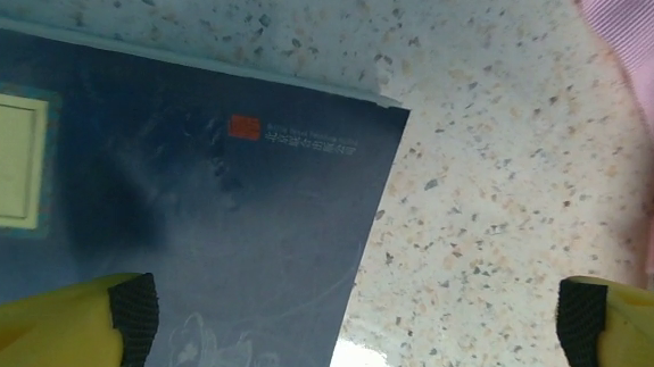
With a tolerance of 5 cm, is the gripper pointed at the pink strap at (626,17)? Return a boolean.
Answer:
false
